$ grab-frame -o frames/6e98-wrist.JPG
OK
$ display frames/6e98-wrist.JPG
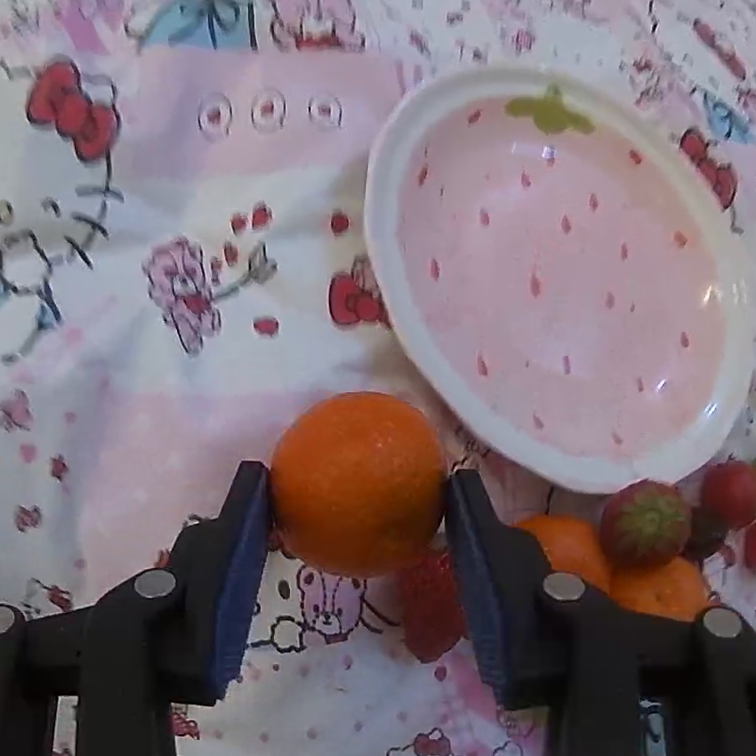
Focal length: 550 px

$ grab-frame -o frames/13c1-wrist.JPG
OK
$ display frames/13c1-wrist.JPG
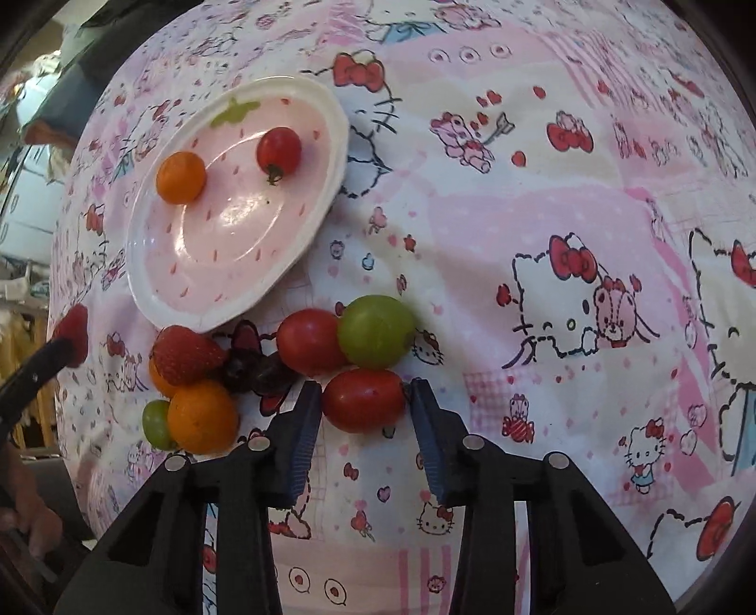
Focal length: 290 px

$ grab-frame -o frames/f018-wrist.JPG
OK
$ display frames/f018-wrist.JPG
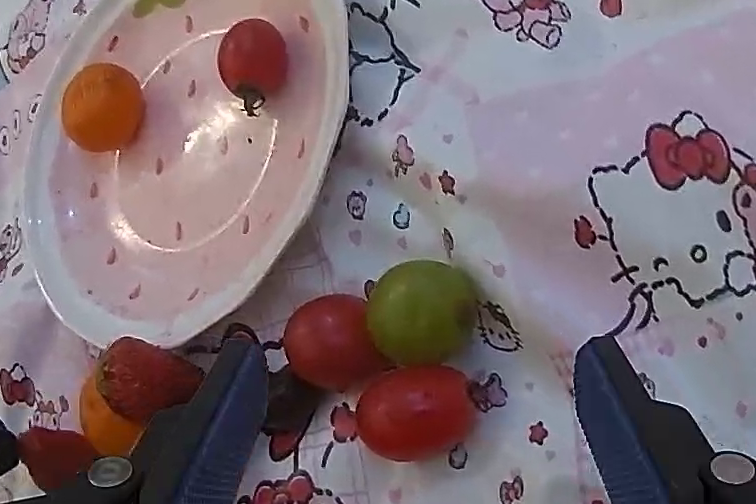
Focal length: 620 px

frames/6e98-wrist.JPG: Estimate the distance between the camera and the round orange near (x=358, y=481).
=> About 4.1 inches.
